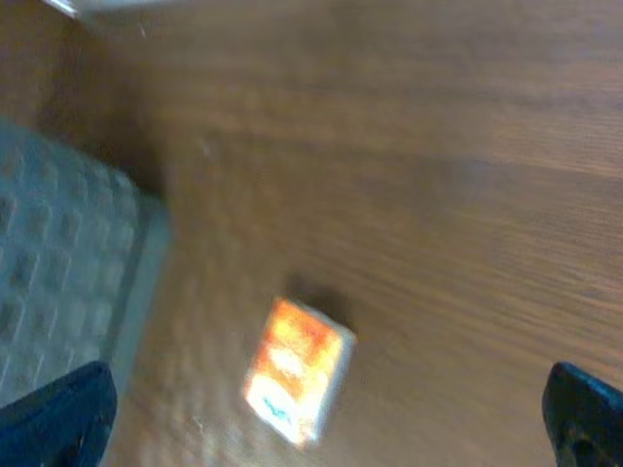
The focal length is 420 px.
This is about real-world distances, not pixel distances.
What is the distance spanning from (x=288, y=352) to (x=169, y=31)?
1.270 feet

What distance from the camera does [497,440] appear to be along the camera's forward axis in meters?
0.218

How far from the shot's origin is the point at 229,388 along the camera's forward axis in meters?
0.324

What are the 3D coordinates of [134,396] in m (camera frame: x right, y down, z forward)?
(-0.160, 0.147, 0.384)

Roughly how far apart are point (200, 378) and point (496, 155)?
0.275m

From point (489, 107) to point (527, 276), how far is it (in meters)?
0.105

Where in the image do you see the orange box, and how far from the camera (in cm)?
(299, 370), 26.3 cm

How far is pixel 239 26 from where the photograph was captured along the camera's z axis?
1.317 ft

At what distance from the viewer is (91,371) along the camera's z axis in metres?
0.089

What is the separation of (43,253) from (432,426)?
0.283 meters

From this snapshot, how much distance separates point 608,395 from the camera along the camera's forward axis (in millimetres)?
74

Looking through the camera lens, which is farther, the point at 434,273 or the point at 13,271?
the point at 13,271

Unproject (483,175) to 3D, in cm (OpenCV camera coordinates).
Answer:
(10.3, -3.4, 24.8)

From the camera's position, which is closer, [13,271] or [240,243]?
[13,271]

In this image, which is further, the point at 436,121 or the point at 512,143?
the point at 436,121

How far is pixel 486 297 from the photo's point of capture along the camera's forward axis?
23.5cm

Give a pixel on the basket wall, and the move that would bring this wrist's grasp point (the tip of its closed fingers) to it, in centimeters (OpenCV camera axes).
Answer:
(1, 260), offset (-20.3, -1.7, 18.1)

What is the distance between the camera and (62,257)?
31.6cm

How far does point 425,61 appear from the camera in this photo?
284mm
